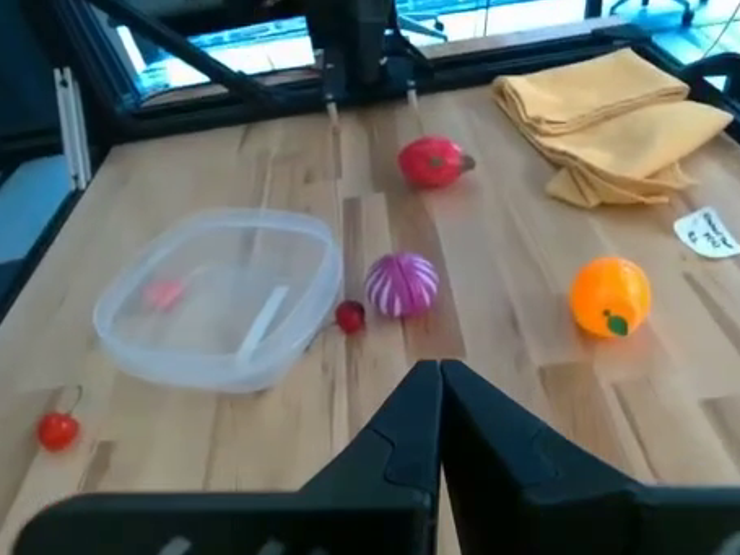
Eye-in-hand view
If the orange fruit located at (609, 297) tows the red fruit located at (433, 158) behind it, which way is the pair heading in the image, left or right?
=> right
With only the camera's flash lighting them and equally reflective surfaces, which should I tell someone will look dimmer, the red fruit located at (433, 158) or the orange fruit located at (609, 297)?
=> the red fruit
Would a coin placed midway between the magenta striped fruit located at (404, 275) and the small label card located at (703, 233) be on the left of the small label card located at (703, 233) in the photo?
=> yes
In this frame rotated by 180 degrees, is the red fruit located at (433, 158) to the right or left of the orange fruit located at (609, 297)?
=> right
If you removed whichever of the magenta striped fruit located at (404, 275) or the small label card located at (703, 233) is further left in the image, which would remain?
=> the small label card
If the image is covered over from the top downward, is the orange fruit located at (609, 297) hidden before the red fruit located at (433, 158)?
=> no
